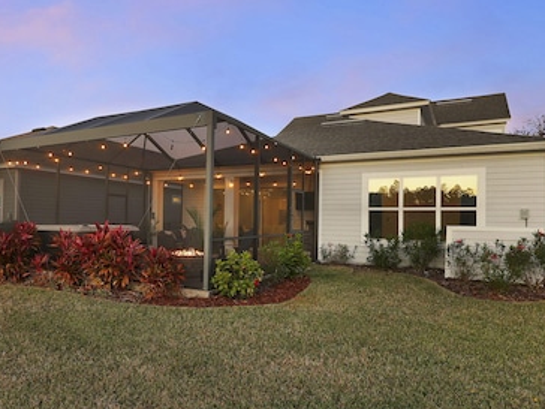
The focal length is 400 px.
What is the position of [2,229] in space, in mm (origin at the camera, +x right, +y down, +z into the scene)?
(-6222, 584, 8513)

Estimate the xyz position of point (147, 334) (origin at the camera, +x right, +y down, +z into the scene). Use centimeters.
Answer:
(-145, 150, 443)

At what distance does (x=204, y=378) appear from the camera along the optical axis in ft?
11.0

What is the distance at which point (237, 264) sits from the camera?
649cm

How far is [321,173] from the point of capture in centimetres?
1117

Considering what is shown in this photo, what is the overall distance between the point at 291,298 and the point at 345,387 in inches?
127

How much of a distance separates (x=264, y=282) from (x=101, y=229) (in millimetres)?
3125

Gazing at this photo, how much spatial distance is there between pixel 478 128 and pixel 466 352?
17.6 m

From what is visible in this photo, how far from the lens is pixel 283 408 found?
114 inches

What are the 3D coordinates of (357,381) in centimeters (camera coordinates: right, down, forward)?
(69, 150, 348)

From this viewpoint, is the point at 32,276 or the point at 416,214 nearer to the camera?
the point at 32,276

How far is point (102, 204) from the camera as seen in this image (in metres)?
11.4

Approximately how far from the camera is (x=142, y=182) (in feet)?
40.4

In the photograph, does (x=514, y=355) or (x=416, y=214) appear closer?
(x=514, y=355)

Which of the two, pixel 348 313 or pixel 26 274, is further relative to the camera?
pixel 26 274

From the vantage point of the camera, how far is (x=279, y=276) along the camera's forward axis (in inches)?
313

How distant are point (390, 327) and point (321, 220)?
597cm

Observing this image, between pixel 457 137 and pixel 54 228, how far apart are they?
9.64m

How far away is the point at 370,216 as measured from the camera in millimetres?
10671

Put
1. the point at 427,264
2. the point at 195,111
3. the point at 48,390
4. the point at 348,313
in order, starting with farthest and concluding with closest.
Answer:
the point at 427,264, the point at 195,111, the point at 348,313, the point at 48,390

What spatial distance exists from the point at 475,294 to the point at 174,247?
6.55 m

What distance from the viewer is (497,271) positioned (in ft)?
26.1

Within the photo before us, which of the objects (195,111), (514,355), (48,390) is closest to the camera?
(48,390)
